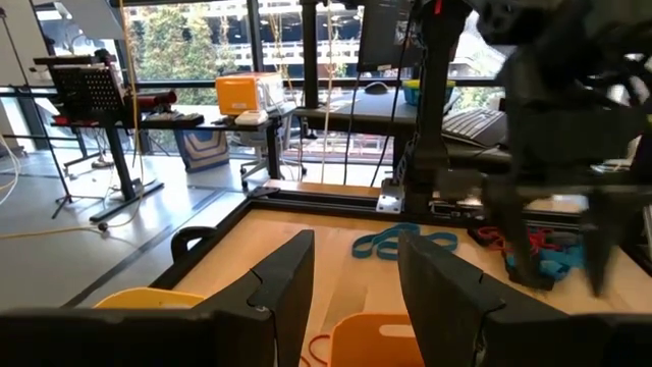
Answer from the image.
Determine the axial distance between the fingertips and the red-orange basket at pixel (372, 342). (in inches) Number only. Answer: 6.4
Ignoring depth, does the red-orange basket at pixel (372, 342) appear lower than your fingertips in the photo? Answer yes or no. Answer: yes
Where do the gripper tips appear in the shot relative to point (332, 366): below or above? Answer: above
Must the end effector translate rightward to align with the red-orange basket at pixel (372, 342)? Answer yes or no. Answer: yes
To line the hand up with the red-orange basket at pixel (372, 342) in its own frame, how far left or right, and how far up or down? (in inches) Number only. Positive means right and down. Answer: [1.3, 8.1]
